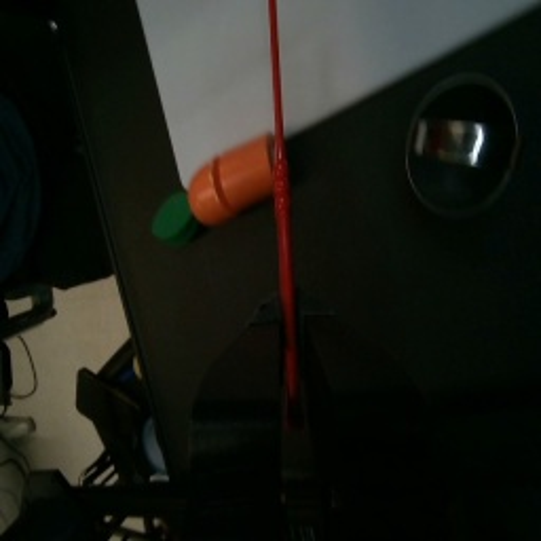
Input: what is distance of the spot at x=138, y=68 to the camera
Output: 0.288 m.
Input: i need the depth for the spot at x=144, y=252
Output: 0.326 m.
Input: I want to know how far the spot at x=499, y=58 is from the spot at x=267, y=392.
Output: 0.205 m.
